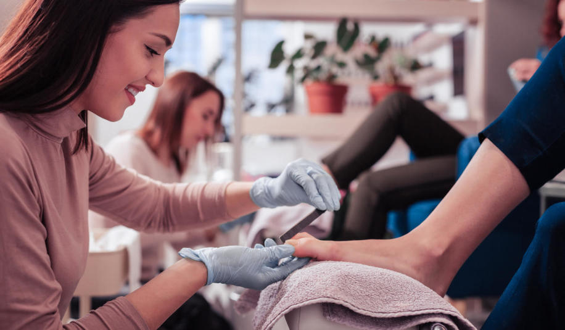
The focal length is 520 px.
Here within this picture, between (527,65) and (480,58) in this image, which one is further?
(480,58)

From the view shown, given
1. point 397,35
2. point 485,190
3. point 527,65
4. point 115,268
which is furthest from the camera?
point 397,35

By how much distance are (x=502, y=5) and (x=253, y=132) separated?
1194 millimetres

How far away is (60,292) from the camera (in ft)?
2.27

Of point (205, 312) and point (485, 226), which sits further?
point (205, 312)

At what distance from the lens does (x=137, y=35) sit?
2.49 feet

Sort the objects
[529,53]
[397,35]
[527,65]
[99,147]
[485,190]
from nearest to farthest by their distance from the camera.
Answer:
[485,190] < [99,147] < [527,65] < [529,53] < [397,35]

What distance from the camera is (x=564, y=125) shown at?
75 centimetres

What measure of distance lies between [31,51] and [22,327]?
1.18 feet

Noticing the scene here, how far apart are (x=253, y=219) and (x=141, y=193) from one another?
91 centimetres

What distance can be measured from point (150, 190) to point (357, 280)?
0.52 m

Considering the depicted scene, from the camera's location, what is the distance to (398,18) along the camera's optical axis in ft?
7.55

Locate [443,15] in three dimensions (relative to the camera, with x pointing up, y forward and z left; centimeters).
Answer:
(66, 229, -71)

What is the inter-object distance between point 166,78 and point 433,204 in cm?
120

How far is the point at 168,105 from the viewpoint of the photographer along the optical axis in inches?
81.1

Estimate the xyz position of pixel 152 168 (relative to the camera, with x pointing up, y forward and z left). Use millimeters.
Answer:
(-12, 1978, 497)

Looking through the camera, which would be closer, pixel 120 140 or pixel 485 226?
pixel 485 226

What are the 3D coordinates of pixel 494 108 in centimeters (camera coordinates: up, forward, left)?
(24, 226, -92)

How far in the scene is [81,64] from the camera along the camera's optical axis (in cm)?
72

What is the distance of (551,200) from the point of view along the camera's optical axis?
128 cm

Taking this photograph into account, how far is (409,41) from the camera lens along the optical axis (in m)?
3.65

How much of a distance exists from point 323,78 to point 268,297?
5.34 feet

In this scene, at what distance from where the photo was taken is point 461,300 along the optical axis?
2.11m
